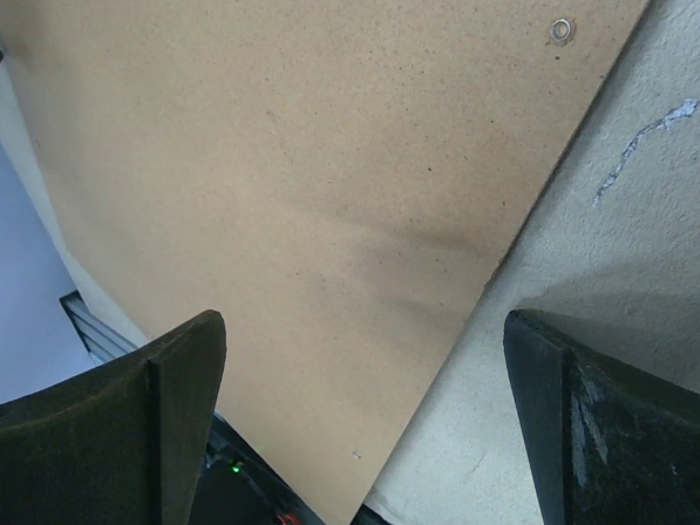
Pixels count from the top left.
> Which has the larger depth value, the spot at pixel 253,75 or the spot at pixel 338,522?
spot at pixel 338,522
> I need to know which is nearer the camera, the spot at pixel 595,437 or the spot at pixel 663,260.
spot at pixel 595,437
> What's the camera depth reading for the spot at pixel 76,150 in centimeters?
31
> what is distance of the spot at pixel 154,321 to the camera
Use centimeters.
38
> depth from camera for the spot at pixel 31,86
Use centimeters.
31
